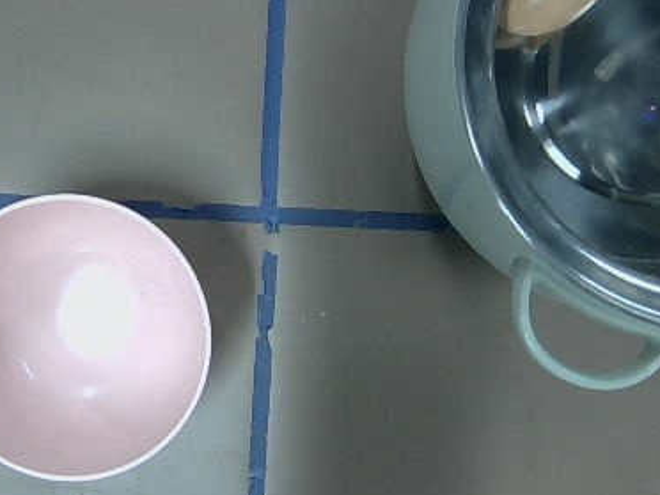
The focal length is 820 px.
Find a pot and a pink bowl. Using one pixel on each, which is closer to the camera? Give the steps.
Pot: pixel (598, 153), depth ≈ 41.5 cm
Pink bowl: pixel (71, 327), depth ≈ 48.1 cm
Depths: 41.5 < 48.1
Closer: pot
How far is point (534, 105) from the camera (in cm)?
41.9
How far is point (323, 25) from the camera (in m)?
0.464
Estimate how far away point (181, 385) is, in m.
0.444
